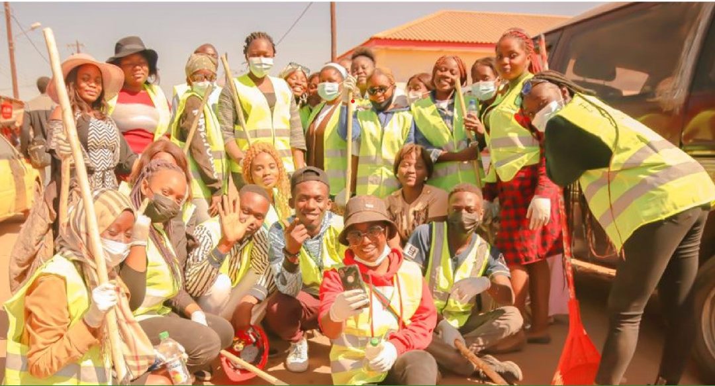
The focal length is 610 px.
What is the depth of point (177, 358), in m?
2.791
